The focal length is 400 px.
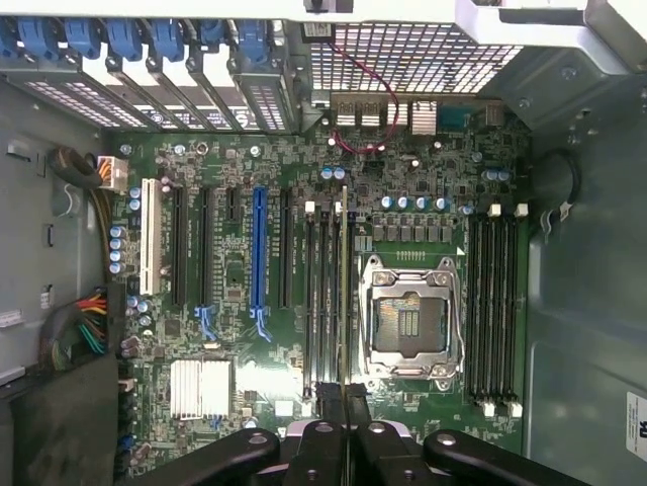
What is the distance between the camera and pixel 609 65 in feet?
0.568

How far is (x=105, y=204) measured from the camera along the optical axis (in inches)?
11.82

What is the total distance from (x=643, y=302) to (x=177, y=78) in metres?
0.265

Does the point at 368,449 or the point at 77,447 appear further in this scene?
the point at 77,447

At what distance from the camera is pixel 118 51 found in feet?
0.625

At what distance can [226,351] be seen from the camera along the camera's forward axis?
0.309 meters

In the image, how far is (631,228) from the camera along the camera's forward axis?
207 millimetres

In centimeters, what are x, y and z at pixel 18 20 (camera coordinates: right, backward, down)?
(-14.1, -18.3, -10.5)

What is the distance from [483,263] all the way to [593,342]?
0.093 meters

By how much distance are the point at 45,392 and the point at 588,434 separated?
31.2cm

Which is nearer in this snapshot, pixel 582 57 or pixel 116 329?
pixel 582 57

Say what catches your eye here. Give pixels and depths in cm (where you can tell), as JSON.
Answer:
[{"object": "ram", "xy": [346, 294]}, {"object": "socket", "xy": [406, 319], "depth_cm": 30.6}]

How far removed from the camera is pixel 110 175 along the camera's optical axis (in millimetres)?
284

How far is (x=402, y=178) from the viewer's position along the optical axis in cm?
30.8

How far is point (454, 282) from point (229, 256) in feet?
0.570

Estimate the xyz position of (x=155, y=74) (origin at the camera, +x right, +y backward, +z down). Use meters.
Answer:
(-0.086, -0.203, -0.089)

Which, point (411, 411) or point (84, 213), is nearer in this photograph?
point (84, 213)

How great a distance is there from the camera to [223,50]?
0.198m
